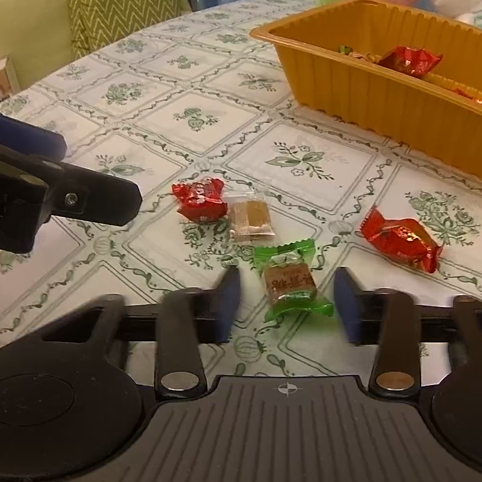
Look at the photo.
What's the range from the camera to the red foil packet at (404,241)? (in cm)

Approximately 17.2 cm

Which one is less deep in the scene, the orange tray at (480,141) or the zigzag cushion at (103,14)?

The orange tray

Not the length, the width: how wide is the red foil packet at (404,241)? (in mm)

Approximately 22 mm

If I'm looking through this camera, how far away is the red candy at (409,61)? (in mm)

Approximately 334 mm

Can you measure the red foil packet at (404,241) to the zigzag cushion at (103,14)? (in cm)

Approximately 118.2 cm

